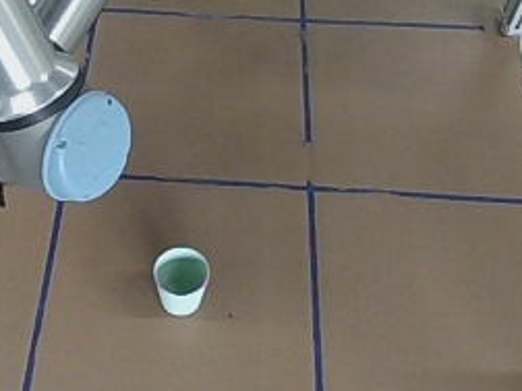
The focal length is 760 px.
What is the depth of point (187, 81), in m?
1.374
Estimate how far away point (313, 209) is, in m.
1.216
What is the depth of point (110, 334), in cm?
108.7
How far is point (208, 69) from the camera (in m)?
1.389
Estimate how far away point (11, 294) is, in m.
1.125
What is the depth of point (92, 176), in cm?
79.9
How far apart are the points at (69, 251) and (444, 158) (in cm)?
63.7
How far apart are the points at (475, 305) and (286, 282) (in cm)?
27.4
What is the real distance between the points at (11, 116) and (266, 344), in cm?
52.2
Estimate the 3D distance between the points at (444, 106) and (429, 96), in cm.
3.1
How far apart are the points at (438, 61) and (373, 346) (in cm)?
60.0
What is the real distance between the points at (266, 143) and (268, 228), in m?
0.173
